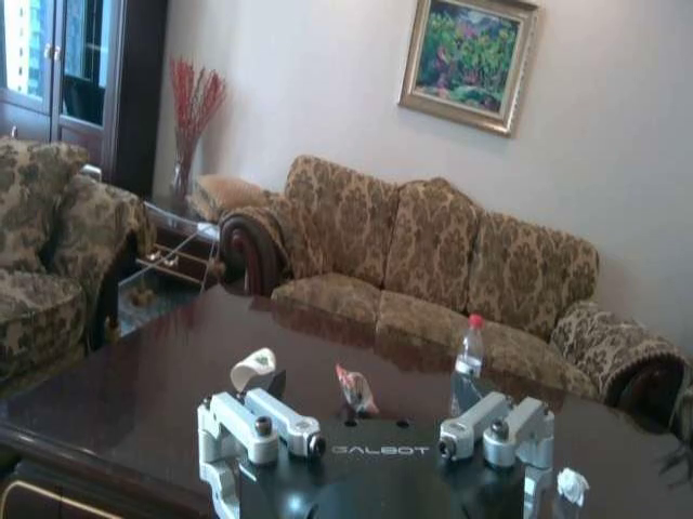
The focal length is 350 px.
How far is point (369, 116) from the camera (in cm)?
257.0
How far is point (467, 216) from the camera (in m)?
2.29
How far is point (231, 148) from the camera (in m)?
2.71
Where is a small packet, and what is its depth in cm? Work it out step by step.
Location: (357, 391)
Opposite edges: (343, 393), (369, 384)
Apparent span = √((369 − 343)² + (393 − 384)²) = 28 px
Real span ≈ 7.1 cm
Depth = focal length × real span / apparent span = 350 × 7.1 / 28 = 88.8 cm
